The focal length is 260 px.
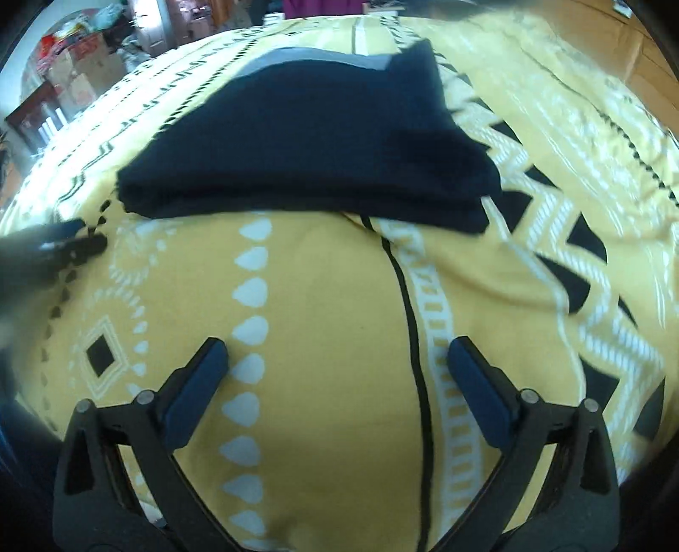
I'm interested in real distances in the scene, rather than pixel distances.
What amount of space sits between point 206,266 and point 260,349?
0.054 m

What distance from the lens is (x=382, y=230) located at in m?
0.124

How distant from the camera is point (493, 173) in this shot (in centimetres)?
12.6

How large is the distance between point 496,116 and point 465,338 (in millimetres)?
244

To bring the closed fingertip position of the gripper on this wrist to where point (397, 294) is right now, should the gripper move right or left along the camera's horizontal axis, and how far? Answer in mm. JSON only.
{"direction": "right", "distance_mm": 26}

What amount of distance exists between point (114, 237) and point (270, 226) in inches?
5.08

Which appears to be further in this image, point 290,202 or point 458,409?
point 290,202

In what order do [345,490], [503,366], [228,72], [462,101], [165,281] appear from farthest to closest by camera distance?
[228,72], [462,101], [165,281], [503,366], [345,490]

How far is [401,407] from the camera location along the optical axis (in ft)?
0.287

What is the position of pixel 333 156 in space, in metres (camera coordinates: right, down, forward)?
(-0.002, -0.061, 0.130)

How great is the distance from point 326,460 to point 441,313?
0.077 metres

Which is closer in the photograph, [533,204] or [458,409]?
[458,409]

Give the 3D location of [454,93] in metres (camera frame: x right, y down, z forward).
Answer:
(0.135, -0.203, 0.224)

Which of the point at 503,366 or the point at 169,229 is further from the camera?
the point at 169,229

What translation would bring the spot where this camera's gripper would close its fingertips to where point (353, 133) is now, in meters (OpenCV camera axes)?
(0.009, -0.118, 0.011)

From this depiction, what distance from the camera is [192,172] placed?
0.409 ft

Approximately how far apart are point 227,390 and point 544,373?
0.474ft

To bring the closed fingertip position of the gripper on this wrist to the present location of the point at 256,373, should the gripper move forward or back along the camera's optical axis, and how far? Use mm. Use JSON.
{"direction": "back", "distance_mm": 33}

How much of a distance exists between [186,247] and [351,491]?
14.3 centimetres

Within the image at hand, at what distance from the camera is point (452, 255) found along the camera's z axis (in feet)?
0.384

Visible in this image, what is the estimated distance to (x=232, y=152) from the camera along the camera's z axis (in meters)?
0.130

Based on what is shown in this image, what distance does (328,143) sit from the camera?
0.443ft

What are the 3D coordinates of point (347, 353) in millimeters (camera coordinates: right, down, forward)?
(5, 32, 99)

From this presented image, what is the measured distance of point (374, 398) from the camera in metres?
0.090

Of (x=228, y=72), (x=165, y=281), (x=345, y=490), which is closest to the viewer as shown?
(x=345, y=490)

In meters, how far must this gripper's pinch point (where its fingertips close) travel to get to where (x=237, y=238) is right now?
0.075

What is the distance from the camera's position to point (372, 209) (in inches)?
5.00
